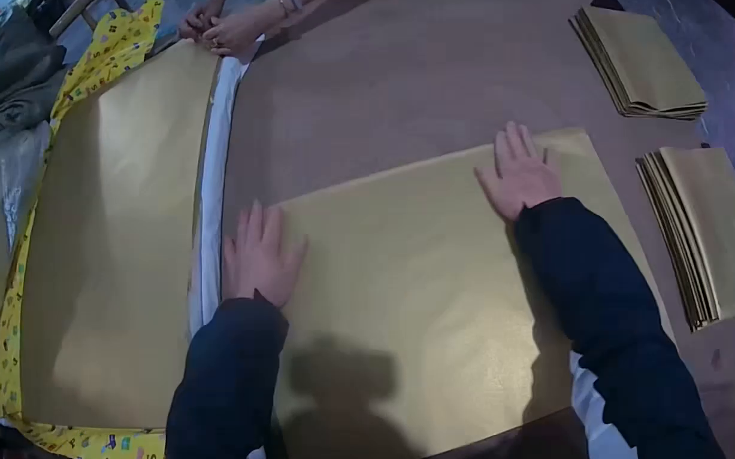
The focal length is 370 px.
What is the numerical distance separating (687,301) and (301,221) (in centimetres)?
51.7

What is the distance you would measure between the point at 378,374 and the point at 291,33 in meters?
0.628

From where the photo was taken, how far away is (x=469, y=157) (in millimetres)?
468

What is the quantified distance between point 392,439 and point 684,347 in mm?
397

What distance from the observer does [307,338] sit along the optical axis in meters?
0.409

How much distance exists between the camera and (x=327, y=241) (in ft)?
1.469

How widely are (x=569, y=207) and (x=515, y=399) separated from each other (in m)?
0.223

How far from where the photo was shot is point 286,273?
16.71 inches

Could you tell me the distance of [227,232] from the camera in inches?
18.82

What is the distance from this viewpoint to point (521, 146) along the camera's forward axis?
0.446m

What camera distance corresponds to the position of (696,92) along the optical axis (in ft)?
1.317

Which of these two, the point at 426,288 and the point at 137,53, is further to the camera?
the point at 137,53

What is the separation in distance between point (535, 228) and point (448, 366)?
0.183m

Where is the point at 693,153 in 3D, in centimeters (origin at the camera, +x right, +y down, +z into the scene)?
(47.5, -13.3, 38.1)

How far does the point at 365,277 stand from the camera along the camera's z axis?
426mm

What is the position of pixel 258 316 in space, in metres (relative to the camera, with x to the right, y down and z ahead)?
(-0.124, 0.094, 0.393)

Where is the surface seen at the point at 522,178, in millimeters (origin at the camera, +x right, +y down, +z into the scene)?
(184, -65, 413)

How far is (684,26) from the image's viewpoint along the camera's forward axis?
4.297 ft

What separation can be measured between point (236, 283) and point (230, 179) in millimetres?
175
